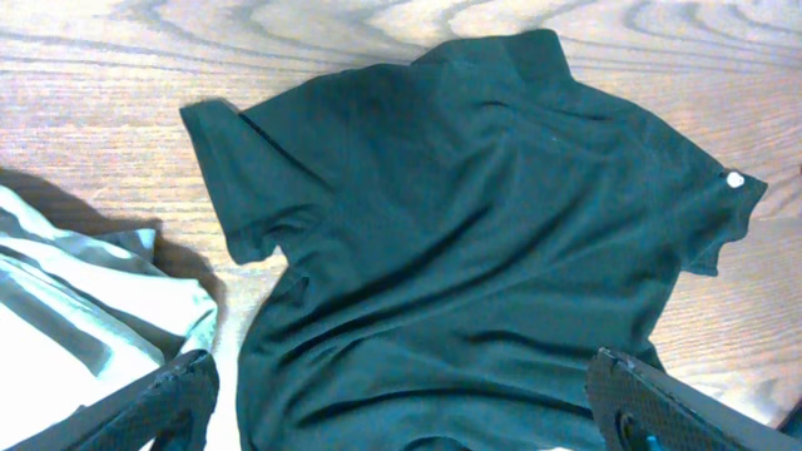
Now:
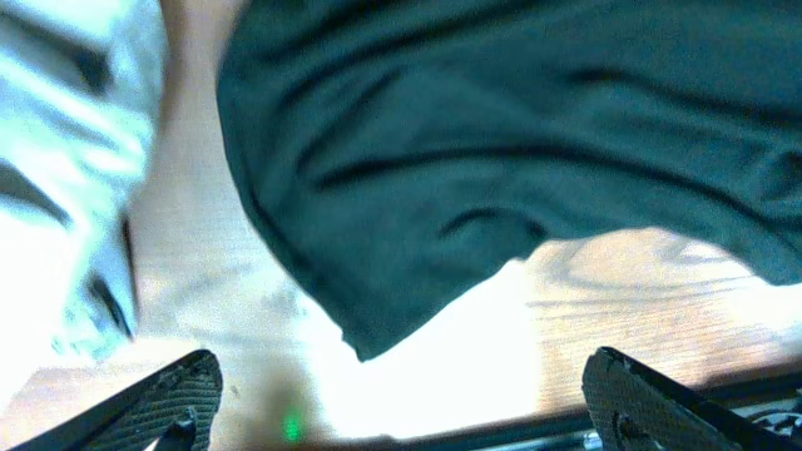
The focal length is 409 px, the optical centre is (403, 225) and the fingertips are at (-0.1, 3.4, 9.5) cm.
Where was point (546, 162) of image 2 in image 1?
[466, 398]
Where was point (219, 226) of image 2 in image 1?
out of view
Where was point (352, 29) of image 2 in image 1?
[329, 318]
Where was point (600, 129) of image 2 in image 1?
[500, 373]
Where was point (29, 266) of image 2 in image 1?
out of view
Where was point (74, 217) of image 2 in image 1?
out of view
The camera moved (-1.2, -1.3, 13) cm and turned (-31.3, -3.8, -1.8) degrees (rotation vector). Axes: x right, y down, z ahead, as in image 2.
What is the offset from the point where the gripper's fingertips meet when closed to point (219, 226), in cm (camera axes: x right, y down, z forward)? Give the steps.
Same point in image 1: out of view, so can't triangulate
Depth by eye ≈ 26.6 cm
Right of the camera = (x - centre x) · depth / focal length = (219 - 403) · 26.6 / 409 = -12.0 cm
Down from the camera = (y - centre y) · depth / focal length = (226 - 225) · 26.6 / 409 = 0.1 cm
From the fingertips = (right, down, depth) - fingertips = (-12.0, 0.1, 26.6) - (-0.1, 3.4, 9.5) = (-11.9, -3.3, 17.1) cm
Between the fingers? no
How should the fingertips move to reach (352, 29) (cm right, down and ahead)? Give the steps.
Same point in image 1: (329, 318)
Lens distortion: small
With the camera's turn undone = (329, 318) rotated by (31.3, 3.8, 1.8) degrees = (356, 86)
Shift in y = 86 - 29 = 57 px
Pixels from centre = 86 - 225 = -139 px
Depth = (focal length · move down - pixels from centre · move ahead) / shift = (409 · (-1.3) - (-139) · 13) / 57 = (-531.7 - (-1807)) / 57 = 1275.3 / 57 = 22.4 cm
Right of the camera = (x - centre x) · depth / focal length = (352 - 403) · 22.4 / 409 = -2.8 cm
Down from the camera = (y - centre y) · depth / focal length = (29 - 225) · 22.4 / 409 = -10.7 cm
From the fingertips = (right, down, depth) - fingertips = (-2.8, -10.7, 22.4) - (-0.1, 3.4, 9.5) = (-2.7, -14.1, 12.9) cm
Between the fingers? no
